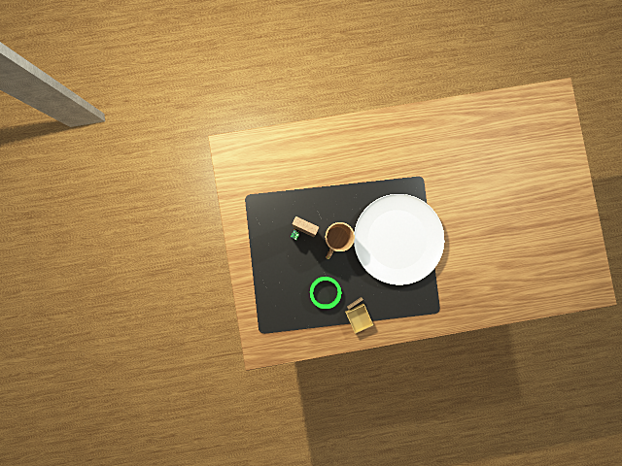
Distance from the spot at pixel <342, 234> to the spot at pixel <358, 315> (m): 0.252 m
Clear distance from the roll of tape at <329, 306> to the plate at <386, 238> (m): 0.091 m
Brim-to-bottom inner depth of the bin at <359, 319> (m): 0.023 m
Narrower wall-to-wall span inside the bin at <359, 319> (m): 0.057 m
